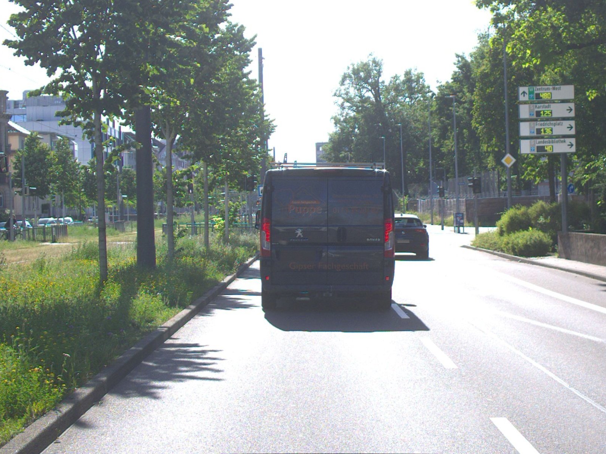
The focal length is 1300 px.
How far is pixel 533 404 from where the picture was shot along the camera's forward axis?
10.2 meters

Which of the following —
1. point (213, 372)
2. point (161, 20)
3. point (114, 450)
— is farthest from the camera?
point (161, 20)

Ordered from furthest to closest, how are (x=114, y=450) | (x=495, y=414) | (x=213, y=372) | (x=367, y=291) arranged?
(x=367, y=291)
(x=213, y=372)
(x=495, y=414)
(x=114, y=450)

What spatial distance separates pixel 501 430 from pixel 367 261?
32.5ft

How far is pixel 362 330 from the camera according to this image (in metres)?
16.5

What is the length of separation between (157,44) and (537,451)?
1275 centimetres

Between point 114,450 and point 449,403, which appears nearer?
point 114,450

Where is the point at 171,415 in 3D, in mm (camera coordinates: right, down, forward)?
(-980, 1398, 9689)

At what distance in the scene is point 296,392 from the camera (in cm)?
1088

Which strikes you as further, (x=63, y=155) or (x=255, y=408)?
(x=63, y=155)

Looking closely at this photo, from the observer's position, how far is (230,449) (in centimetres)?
834

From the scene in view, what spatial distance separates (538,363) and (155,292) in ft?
22.7

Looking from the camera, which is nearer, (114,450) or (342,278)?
(114,450)

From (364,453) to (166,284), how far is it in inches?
450

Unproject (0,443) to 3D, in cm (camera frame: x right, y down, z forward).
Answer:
(-184, 131, 794)

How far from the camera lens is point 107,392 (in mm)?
10238

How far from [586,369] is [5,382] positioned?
19.4 ft

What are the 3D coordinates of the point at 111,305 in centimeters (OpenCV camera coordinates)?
(-234, 95, 1588)

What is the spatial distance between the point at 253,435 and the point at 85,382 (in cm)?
179

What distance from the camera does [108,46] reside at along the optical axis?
20.5 m

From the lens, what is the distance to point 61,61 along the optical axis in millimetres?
19331

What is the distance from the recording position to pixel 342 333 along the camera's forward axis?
16163 mm

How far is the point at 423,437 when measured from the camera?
8867mm
